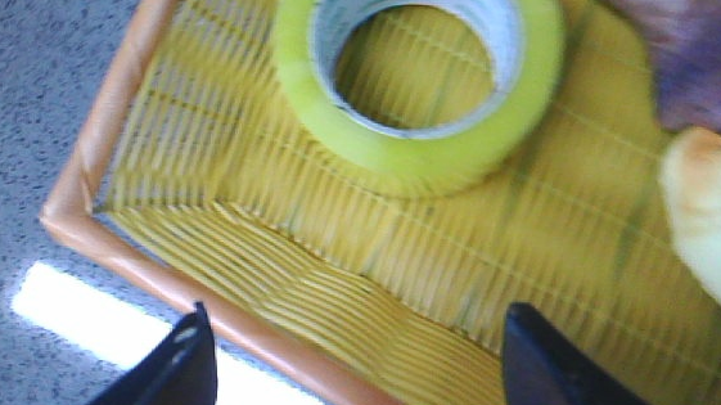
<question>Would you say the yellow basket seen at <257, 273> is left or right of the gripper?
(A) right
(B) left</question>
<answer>(B)</answer>
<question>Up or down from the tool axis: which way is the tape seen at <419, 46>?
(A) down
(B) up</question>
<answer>(B)</answer>
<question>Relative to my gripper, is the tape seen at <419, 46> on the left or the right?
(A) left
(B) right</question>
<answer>(B)</answer>
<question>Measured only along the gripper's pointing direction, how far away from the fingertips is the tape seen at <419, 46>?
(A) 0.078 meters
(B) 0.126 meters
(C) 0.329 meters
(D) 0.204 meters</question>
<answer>(D)</answer>
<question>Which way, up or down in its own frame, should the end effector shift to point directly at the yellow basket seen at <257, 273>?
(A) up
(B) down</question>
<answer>(B)</answer>
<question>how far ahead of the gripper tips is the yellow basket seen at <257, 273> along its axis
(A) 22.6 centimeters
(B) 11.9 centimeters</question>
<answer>(B)</answer>
